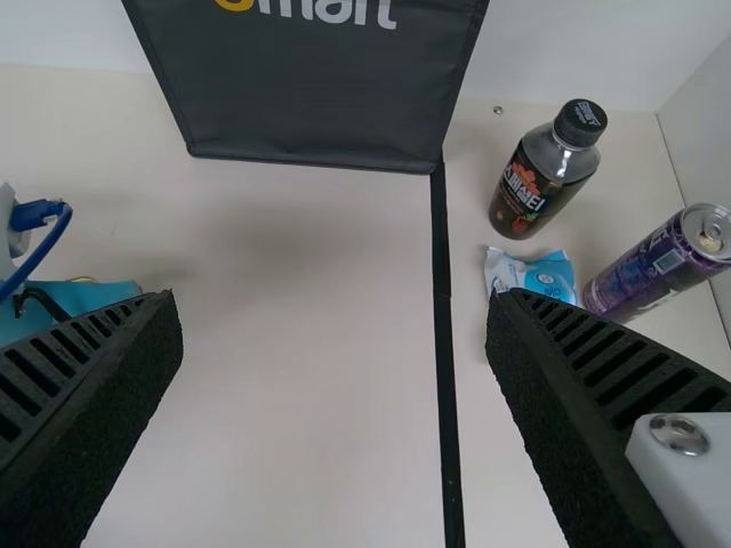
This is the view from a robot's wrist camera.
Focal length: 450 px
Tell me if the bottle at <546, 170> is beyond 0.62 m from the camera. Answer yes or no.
no
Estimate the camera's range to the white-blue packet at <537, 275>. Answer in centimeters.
42.9 cm from the camera.
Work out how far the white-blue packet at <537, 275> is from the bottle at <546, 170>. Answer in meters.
Straight line: 0.098 m.
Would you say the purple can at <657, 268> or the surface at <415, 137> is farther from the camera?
The more distant is the surface at <415, 137>.
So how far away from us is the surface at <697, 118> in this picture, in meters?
Maybe 0.546 m.
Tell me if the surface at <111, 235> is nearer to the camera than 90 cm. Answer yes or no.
yes
